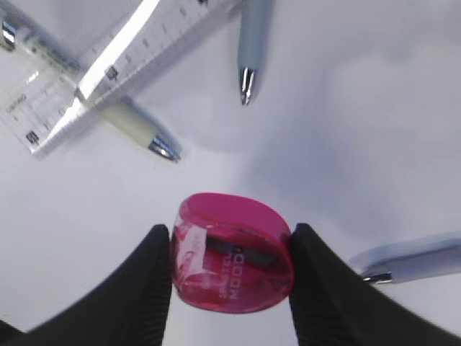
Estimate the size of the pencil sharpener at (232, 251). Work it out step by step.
Actual size ~ 3.6 cm
Edges: (232, 195), (232, 313)
Size in the image = 313 - 195 = 118 px
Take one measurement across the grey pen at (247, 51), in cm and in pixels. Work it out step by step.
Actual size ~ 1.1 cm
Edges: (238, 50), (263, 53)
Size in the image = sqrt((263 - 238)**2 + (53 - 50)**2) = 25 px
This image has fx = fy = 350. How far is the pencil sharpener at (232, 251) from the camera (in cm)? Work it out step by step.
Distance = focal length * actual size / size in the image = 350 * 3.6 / 118 = 10.7 cm
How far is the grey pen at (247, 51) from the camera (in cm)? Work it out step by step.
Distance = focal length * actual size / size in the image = 350 * 1.1 / 25 = 15.4 cm
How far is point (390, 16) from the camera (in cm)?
15.2
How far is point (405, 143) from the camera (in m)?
0.17
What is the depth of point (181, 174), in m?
0.18
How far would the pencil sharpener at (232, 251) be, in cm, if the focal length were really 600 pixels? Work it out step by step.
Distance = focal length * actual size / size in the image = 600 * 3.6 / 118 = 18.3 cm
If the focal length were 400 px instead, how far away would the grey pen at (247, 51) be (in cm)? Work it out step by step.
Distance = focal length * actual size / size in the image = 400 * 1.1 / 25 = 17.6 cm
